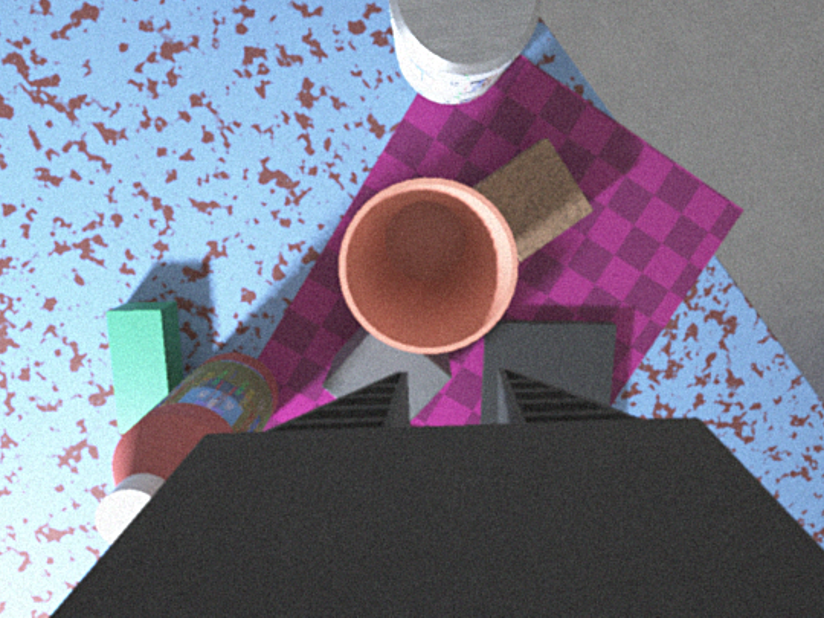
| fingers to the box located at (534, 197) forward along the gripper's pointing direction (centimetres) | 20.6 |
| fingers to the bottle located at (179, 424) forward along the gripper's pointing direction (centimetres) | 11.3 |
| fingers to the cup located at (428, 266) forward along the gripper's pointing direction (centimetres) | 22.0 |
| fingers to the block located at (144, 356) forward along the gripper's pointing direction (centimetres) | 18.7 |
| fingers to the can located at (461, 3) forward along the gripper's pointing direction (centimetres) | 12.1 |
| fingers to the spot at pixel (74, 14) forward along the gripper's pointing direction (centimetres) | 21.8 |
